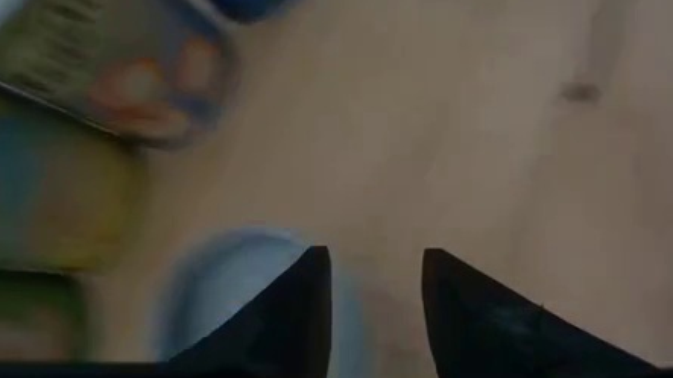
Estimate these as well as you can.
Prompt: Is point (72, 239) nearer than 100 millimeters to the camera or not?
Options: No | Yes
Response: No

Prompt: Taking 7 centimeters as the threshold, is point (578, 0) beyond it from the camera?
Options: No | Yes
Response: Yes

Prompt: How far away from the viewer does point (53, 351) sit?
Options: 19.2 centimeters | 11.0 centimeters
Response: 19.2 centimeters

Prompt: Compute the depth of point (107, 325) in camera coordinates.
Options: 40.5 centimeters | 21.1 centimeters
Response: 21.1 centimeters

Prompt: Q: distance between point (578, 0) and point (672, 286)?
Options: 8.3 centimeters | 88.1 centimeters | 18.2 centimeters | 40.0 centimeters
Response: 18.2 centimeters

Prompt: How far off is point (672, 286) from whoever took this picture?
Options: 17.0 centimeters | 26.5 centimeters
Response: 26.5 centimeters

